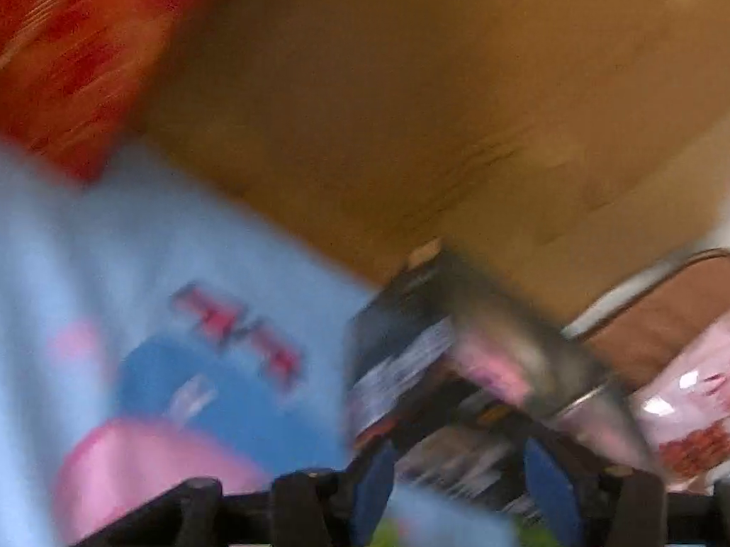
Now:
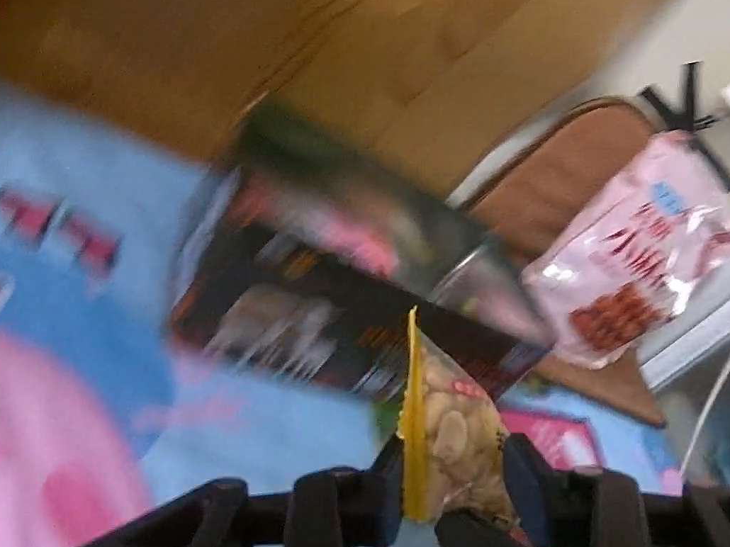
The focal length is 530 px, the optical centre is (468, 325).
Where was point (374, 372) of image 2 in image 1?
[522, 498]
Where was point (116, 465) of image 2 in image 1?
out of view
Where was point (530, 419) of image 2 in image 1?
hidden
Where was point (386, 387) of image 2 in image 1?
[528, 511]
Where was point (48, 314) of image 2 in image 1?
[244, 423]
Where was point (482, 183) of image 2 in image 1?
[598, 319]
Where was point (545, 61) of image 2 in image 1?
[670, 217]
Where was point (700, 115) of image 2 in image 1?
out of view
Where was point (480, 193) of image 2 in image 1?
[594, 328]
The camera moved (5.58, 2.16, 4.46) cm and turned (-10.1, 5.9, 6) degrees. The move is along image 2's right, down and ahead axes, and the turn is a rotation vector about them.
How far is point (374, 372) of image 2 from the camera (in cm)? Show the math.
Match in image 1: (522, 498)
Lens distortion: too large to triangulate
Estimated depth ≈ 26.6 cm
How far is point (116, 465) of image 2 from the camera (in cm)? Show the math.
Match in image 1: out of view, so can't triangulate
Estimated depth ≈ 16.0 cm
